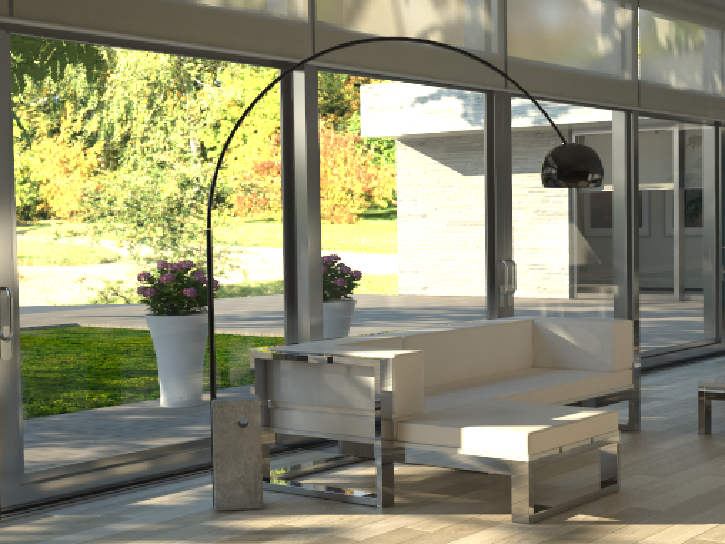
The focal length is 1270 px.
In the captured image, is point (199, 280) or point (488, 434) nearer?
point (488, 434)

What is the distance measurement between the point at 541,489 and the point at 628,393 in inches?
63.7

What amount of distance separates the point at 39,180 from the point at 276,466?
1866 millimetres

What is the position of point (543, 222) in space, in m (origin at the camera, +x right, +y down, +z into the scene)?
(1.26, -0.35, 8.77)

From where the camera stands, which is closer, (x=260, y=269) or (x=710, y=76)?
(x=260, y=269)

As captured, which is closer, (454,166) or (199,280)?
(199,280)

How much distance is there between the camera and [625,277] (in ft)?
31.9

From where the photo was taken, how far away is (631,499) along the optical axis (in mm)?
5463

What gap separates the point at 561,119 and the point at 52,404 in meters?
4.58

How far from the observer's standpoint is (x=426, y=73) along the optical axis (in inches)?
299

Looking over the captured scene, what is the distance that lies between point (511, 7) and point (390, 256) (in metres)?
2.02

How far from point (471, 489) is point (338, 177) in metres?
2.11

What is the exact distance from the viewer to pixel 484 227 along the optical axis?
821cm

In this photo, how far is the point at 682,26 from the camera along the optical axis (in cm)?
1030

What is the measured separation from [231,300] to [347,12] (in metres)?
1.74

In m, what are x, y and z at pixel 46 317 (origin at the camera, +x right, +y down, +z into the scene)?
(-1.40, 0.20, 5.71)

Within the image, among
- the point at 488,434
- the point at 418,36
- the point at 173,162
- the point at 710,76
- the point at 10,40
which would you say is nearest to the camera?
the point at 488,434

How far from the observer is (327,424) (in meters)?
5.72

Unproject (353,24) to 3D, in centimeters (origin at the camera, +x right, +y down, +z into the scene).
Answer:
(-5, -137, 706)

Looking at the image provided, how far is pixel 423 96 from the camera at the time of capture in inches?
303

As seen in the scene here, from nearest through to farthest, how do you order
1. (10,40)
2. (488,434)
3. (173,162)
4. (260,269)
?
(488,434), (10,40), (173,162), (260,269)

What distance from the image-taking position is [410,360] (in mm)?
5564

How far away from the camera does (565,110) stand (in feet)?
29.5
